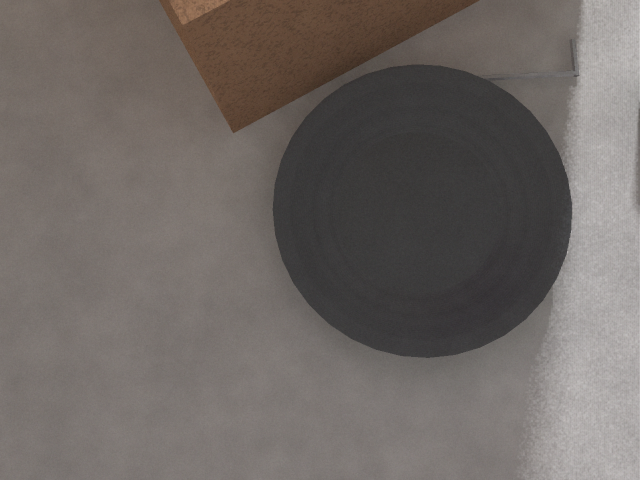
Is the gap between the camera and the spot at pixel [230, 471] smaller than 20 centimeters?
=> No
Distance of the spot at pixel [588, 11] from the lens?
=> 50.3 centimeters
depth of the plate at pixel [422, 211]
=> 47.9 centimeters
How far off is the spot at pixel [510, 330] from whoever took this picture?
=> 44.8 centimeters
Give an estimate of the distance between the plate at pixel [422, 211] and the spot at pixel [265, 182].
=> 11.2 centimeters
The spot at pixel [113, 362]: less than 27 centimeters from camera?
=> No
